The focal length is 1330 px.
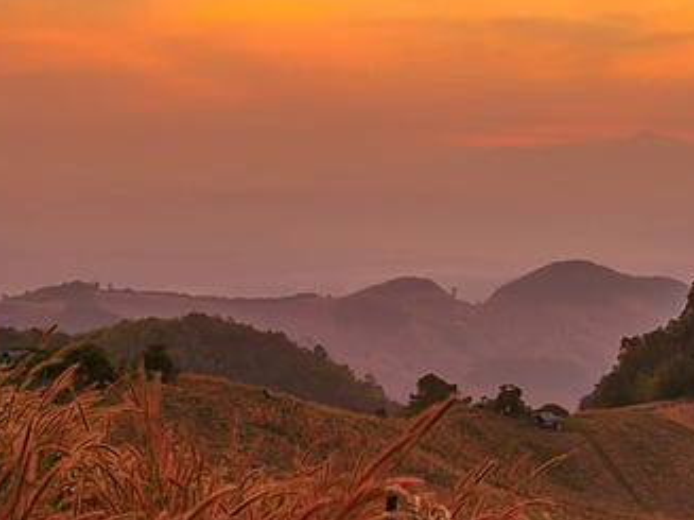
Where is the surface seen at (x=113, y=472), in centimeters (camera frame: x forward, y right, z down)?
(642, -111, 102)

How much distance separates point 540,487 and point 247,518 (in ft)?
120

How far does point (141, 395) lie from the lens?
6.61 meters

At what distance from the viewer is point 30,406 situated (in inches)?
342

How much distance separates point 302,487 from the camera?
6.85 metres

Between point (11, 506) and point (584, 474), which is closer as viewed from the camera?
point (11, 506)

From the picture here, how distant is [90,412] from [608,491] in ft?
128

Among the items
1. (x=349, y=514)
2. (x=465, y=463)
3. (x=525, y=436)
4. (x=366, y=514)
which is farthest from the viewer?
(x=525, y=436)

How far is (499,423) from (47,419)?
42.9 m

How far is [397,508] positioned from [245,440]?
2575 cm

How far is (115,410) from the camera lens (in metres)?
6.41

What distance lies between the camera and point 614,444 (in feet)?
165

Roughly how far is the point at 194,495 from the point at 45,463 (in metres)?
2.05

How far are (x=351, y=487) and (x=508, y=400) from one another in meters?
46.4

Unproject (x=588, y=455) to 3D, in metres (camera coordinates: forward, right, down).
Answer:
(47.75, 8.77, 7.08)

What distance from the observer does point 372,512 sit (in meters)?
5.83

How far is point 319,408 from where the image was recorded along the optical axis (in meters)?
39.0

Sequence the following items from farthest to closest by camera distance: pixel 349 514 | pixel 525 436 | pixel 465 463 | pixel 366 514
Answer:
pixel 525 436 > pixel 465 463 > pixel 366 514 > pixel 349 514

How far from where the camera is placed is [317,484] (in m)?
6.67

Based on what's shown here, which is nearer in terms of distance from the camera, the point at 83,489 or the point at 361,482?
the point at 361,482

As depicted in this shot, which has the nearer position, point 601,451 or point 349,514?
point 349,514

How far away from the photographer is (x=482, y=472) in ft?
19.7

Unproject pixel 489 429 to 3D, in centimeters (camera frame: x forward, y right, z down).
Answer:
(4650, 500, 597)
